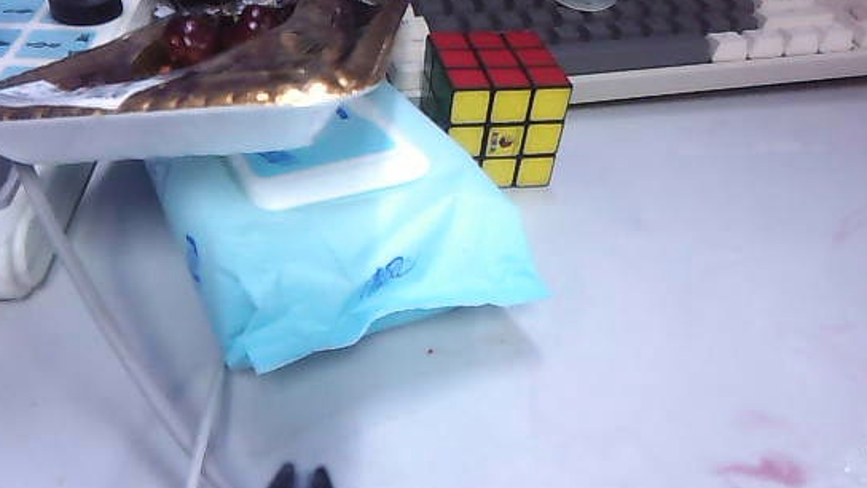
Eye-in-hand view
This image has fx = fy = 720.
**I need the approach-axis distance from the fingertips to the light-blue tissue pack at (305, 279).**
approximately 13.0 centimetres

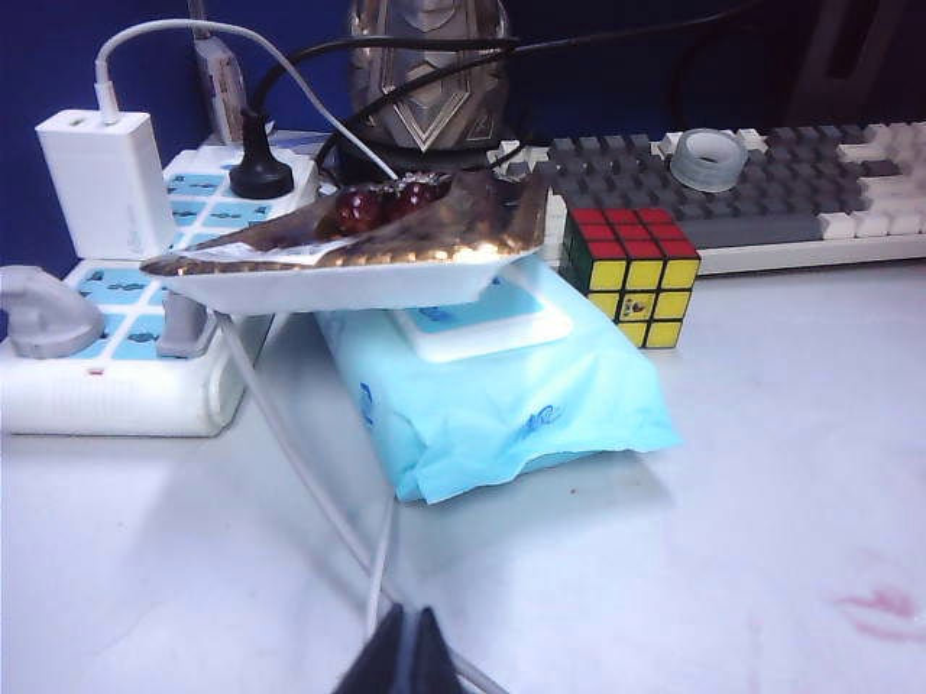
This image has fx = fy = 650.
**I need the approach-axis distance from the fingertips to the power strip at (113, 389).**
approximately 16.2 centimetres

